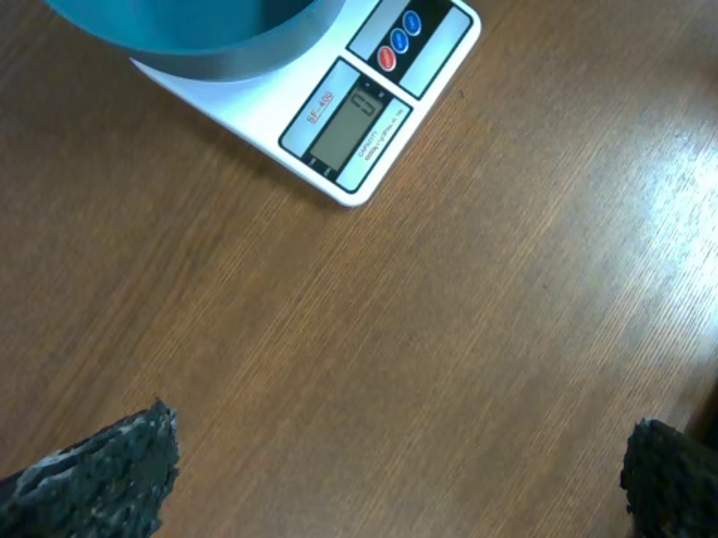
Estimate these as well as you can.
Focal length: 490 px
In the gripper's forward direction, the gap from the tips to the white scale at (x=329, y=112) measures 23.6 cm.
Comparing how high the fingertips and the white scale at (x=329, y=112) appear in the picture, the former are lower.
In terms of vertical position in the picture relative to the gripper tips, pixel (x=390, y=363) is further up.
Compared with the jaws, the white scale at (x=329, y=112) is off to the left.
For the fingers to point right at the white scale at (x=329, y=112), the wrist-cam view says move up.
